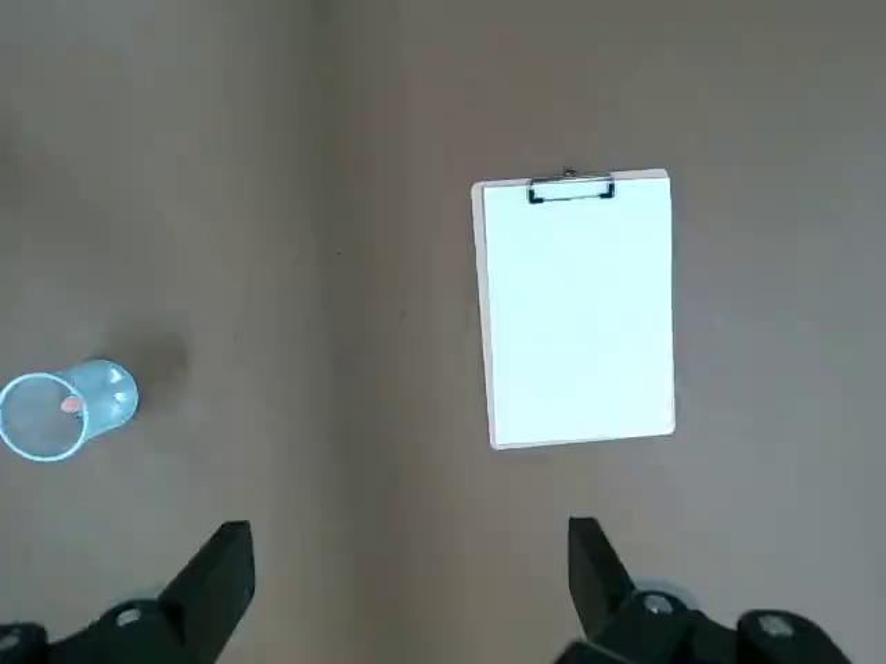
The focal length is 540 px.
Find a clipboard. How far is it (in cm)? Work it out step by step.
Pixel: (573, 245)
Edge pixels: (569, 170), (586, 441)
Apparent size = √((586 − 569)² + (441 − 170)²) = 272 px
Physical size ≈ 31.3 cm
Depth = focal length × physical size ÷ apparent size = 540 × 31.3 ÷ 272 = 62.1 cm
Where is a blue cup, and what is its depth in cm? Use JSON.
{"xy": [53, 411], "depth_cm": 56.1}
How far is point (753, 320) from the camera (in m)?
0.622
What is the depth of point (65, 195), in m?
0.589
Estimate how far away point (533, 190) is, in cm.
59.6
